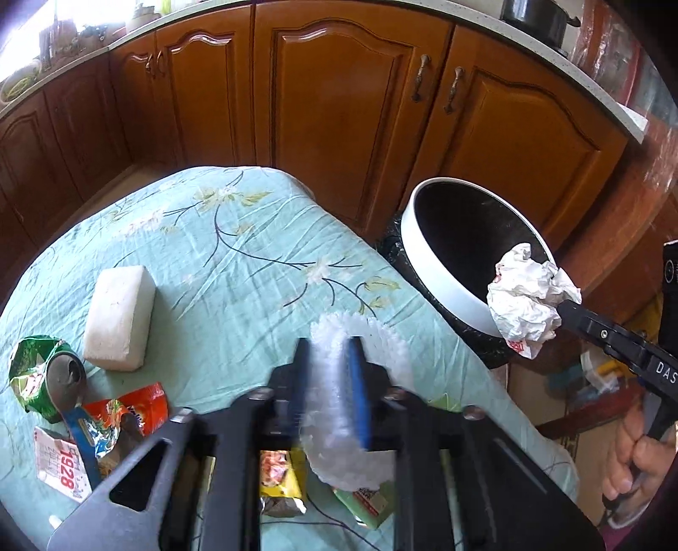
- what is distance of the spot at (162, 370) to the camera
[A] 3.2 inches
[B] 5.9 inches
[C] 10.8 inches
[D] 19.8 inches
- B
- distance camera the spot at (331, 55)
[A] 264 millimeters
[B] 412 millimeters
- B
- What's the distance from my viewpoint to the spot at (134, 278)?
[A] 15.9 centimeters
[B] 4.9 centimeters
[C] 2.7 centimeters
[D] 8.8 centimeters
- A
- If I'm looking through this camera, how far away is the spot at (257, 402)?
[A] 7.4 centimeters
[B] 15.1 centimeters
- A
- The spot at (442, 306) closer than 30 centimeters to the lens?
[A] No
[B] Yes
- B
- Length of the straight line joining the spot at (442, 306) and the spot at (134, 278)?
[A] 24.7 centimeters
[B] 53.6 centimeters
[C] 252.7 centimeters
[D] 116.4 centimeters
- A
